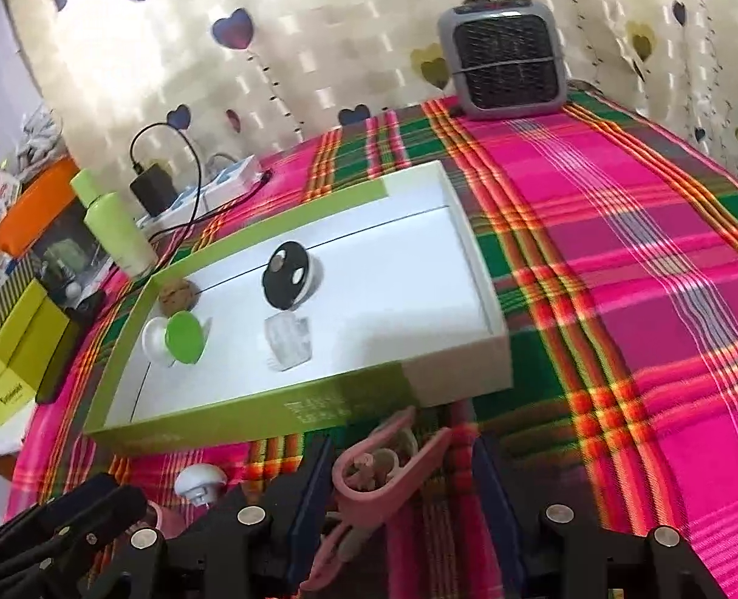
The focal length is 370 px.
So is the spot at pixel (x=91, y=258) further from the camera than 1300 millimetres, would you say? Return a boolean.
false
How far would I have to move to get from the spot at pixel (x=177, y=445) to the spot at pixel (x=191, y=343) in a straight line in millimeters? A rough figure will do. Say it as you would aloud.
seventy-one millimetres
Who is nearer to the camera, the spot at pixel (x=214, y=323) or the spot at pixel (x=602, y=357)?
the spot at pixel (x=602, y=357)
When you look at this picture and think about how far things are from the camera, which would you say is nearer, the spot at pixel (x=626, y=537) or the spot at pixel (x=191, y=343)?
the spot at pixel (x=626, y=537)
